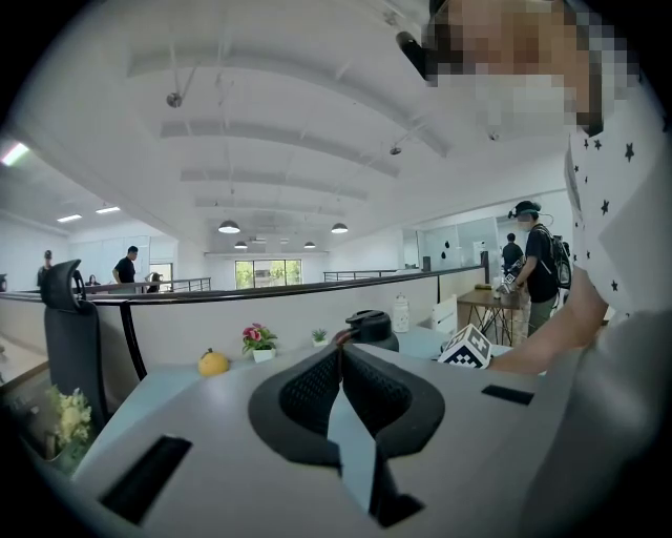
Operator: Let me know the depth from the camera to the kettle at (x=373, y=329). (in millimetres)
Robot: roughly 323 mm
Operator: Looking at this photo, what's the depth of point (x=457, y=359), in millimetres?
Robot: roughly 209 mm
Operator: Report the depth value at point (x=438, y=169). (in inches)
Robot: roughly 119.7 in
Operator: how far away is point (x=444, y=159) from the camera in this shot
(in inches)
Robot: roughly 111.6 in
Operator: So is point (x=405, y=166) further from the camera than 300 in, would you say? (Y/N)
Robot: N
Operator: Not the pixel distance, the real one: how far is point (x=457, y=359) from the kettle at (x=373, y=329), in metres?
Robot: roughly 0.173 m
